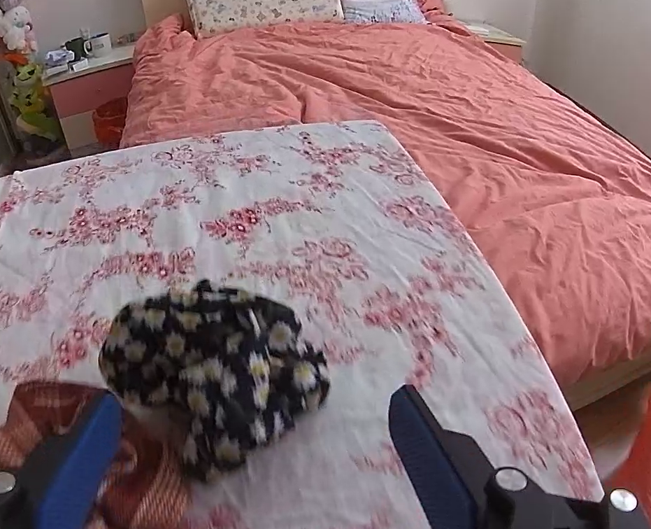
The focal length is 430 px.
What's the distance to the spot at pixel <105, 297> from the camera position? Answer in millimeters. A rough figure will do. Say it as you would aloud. Two hundred four millimetres
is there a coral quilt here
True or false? True
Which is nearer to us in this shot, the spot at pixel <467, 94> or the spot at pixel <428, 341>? The spot at pixel <428, 341>
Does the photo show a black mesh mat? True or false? False
